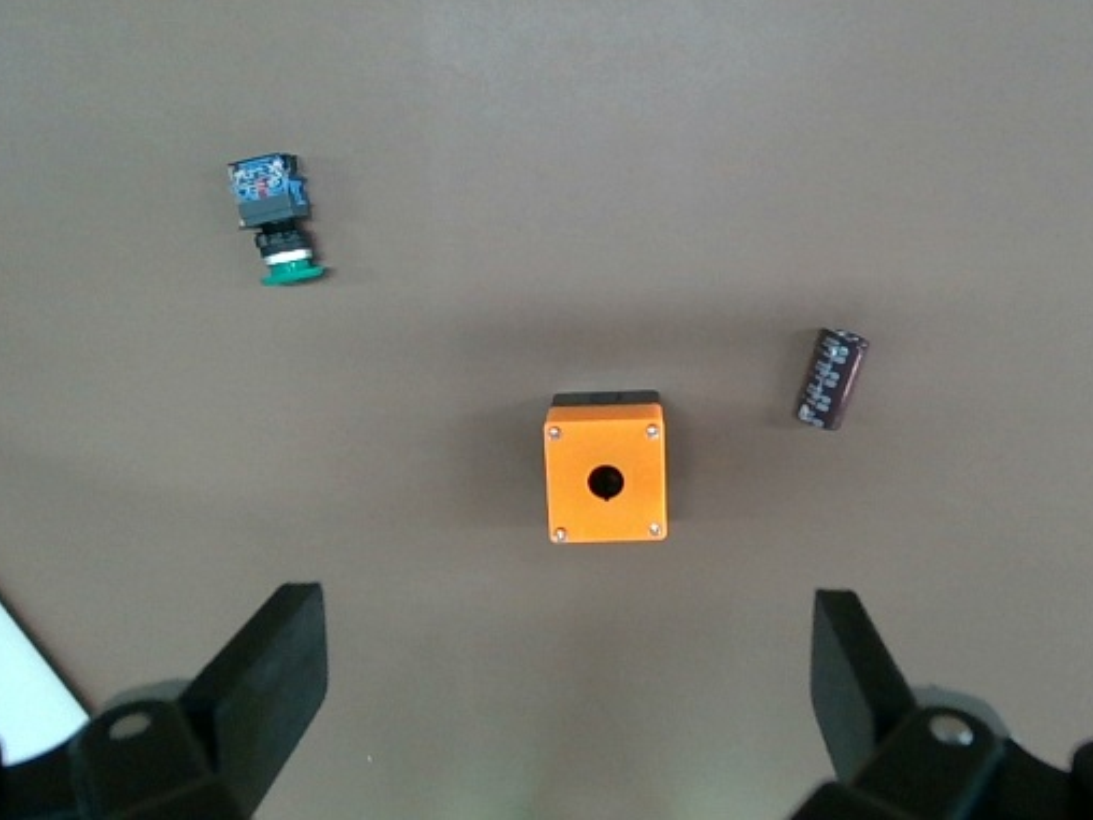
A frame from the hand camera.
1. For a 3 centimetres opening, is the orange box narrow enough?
no
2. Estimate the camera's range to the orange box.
approximately 50.1 centimetres
